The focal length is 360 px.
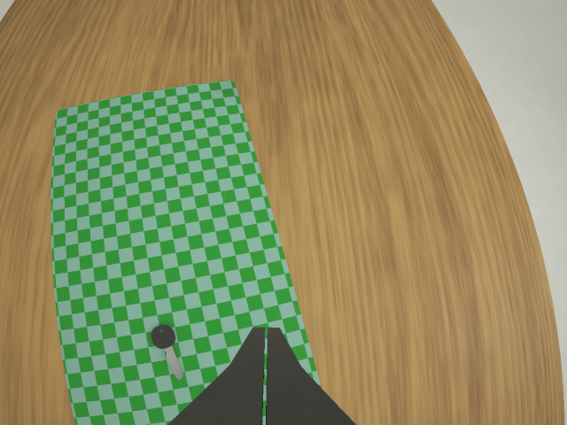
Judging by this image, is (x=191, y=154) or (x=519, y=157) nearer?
(x=191, y=154)

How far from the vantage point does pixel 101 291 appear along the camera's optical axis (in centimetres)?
28.4

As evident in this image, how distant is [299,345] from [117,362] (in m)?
0.159

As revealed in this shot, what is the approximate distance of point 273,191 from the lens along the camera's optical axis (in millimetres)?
355

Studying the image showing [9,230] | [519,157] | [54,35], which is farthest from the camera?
[519,157]

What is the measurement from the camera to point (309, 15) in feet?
1.612

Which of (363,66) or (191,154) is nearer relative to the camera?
(191,154)

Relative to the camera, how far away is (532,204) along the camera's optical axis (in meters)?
1.459

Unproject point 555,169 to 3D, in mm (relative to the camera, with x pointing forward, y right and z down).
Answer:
(1614, 1555, -241)

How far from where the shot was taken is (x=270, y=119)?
392mm

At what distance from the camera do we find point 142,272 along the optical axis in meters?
0.298

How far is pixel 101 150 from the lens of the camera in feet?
1.111

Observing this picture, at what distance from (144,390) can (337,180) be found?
0.278 metres

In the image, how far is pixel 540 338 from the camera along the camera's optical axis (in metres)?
0.344

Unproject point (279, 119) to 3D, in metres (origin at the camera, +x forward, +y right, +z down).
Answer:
(0.394, -0.004, -0.104)

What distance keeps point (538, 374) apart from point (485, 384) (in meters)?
0.092

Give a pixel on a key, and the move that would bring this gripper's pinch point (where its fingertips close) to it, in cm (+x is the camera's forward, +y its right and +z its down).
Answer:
(166, 343), offset (12.3, -9.0, 5.7)

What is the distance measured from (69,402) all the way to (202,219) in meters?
0.212
